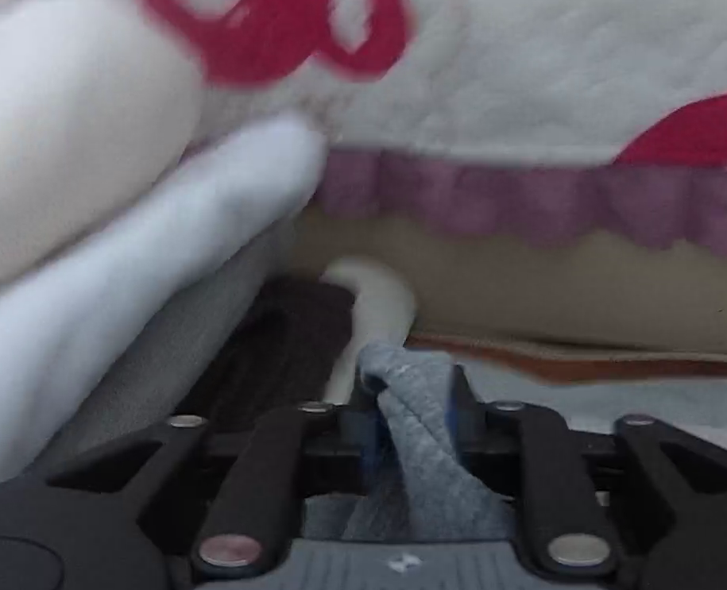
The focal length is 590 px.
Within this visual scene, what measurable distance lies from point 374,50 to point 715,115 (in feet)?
0.592

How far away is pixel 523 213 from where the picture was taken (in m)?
0.322

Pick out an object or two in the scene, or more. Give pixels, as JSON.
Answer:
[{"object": "grey garment", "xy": [422, 449]}]

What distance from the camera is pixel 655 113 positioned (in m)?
0.255

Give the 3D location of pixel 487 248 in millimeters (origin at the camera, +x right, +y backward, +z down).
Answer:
(74, -349, -27)

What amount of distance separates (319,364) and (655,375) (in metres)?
0.182

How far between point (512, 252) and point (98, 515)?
305 millimetres

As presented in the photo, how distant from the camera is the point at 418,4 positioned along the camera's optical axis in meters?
0.276

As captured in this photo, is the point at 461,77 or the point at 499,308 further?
the point at 499,308

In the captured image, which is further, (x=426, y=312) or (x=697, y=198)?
(x=426, y=312)

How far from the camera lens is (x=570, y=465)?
3.21 inches

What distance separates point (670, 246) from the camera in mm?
286

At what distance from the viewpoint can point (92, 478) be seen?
84 mm

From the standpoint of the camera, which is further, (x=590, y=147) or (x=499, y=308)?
(x=499, y=308)

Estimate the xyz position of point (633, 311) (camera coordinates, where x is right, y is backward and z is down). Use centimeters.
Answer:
(15.9, -32.6, 1.2)

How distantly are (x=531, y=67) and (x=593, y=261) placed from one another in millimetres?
118

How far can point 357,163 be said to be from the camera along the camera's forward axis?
34.4 centimetres

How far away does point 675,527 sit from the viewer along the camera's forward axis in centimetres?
6.2
